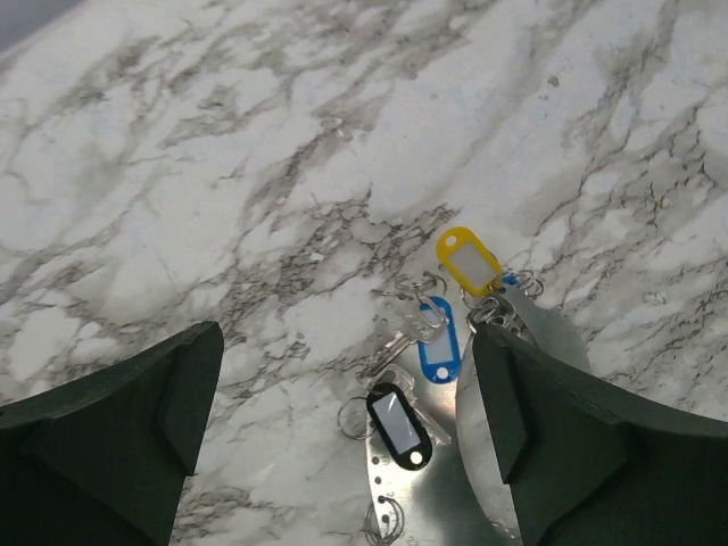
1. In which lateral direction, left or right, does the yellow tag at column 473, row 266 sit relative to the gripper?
right
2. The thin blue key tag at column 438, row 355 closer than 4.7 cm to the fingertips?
nope
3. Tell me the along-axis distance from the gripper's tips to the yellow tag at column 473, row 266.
0.075 m
